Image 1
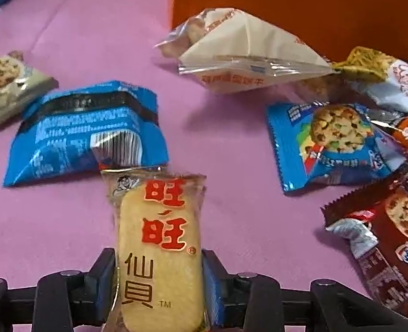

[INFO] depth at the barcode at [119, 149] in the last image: 18.5cm
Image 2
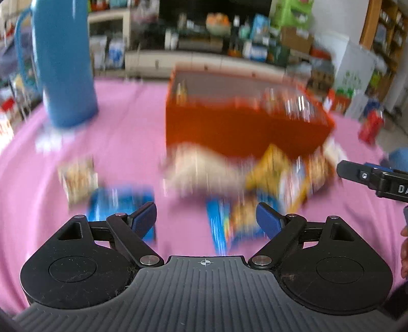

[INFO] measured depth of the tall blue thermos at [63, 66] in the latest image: 24.5cm
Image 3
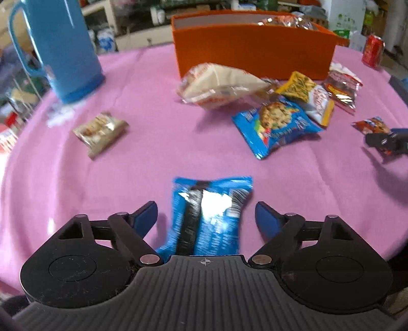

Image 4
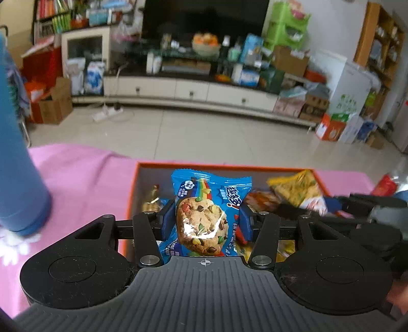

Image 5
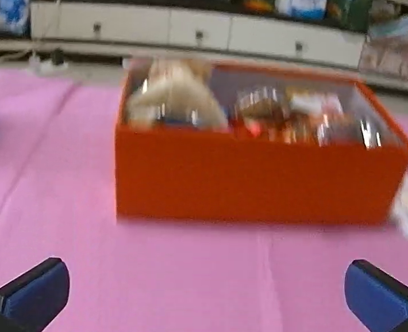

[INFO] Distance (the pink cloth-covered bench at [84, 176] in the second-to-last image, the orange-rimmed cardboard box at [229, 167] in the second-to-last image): 28.0cm
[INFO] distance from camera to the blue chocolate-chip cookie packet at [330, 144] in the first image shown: 20.6cm
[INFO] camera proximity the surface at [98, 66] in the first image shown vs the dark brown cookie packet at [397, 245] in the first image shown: The dark brown cookie packet at [397, 245] in the first image shown
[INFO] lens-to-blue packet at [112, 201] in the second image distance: 20.3cm
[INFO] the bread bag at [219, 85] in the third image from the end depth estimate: 19.7cm
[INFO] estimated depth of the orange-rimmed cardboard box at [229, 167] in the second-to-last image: 26.2cm
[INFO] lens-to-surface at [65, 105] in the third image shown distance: 32.3cm
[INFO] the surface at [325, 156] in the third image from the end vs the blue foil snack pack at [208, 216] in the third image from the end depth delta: 6.3cm
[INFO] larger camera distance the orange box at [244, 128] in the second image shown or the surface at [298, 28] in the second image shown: The surface at [298, 28] in the second image shown
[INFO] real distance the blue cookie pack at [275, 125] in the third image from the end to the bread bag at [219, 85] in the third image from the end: 7.4cm
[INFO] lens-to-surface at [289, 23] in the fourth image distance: 126.5cm
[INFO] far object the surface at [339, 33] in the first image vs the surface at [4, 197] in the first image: The surface at [339, 33] in the first image
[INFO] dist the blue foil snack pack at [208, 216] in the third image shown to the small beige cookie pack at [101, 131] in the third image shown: 17.9cm
